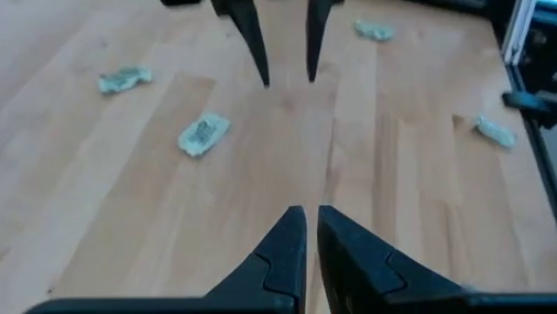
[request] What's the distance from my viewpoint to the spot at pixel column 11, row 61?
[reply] Approx. 38.7 cm
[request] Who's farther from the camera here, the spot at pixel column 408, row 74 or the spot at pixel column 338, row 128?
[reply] The spot at pixel column 408, row 74
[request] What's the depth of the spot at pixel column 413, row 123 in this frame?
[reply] Approx. 40.7 cm
